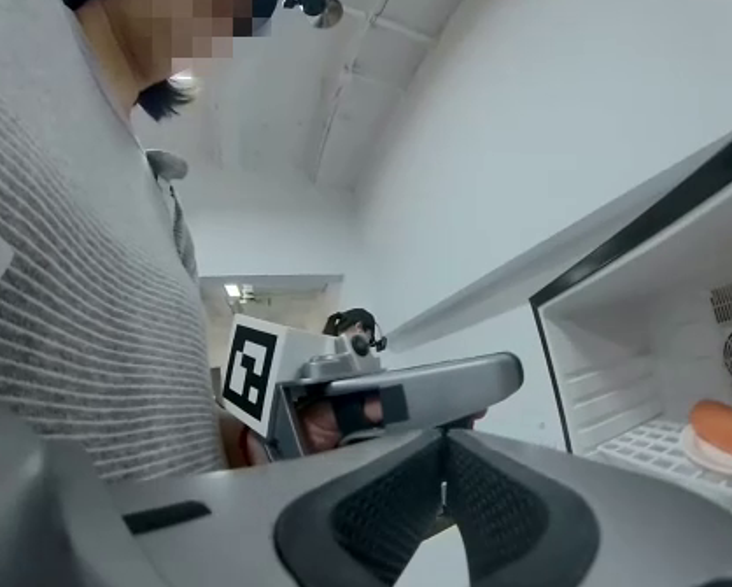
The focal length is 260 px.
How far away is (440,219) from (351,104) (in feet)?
4.263

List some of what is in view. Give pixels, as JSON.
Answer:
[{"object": "plate", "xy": [718, 456]}]

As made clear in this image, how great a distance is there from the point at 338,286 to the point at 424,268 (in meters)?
1.377

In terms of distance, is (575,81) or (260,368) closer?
(260,368)

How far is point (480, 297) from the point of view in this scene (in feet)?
4.064

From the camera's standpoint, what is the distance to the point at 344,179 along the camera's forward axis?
8.944 feet

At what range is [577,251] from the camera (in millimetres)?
739

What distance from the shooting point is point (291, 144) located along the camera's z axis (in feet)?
8.182

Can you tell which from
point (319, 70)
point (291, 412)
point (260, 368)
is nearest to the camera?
point (291, 412)

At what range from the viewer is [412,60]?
1488 millimetres

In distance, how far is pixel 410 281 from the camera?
1690 mm

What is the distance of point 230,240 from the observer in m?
2.383

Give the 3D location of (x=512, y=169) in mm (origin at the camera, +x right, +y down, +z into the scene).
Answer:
(541, -498, 868)

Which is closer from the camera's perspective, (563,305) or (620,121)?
(563,305)

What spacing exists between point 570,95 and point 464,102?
0.622 m

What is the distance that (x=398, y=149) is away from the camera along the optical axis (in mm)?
1824

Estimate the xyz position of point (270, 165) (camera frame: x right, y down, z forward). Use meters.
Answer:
(-1.047, -1.325, 2.716)

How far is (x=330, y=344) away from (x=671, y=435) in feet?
1.480
